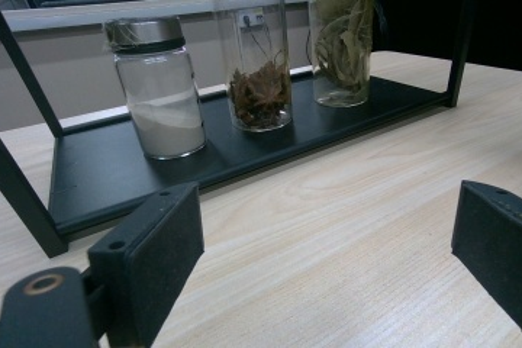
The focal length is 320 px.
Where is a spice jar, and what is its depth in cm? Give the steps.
Location: (145, 39)
Endpoints: (139, 19), (180, 156)
Size in the image = √((180 - 139)² + (156 - 19)²) = 143 px
Real size ≈ 10.6 cm
Distance from the camera = focal length · real size / size in the image = 320 · 10.6 / 143 = 23.7 cm
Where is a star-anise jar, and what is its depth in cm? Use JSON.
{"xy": [253, 25], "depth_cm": 26.3}
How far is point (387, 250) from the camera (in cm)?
17.9
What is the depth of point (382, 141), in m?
0.296
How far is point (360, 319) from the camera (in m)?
0.143
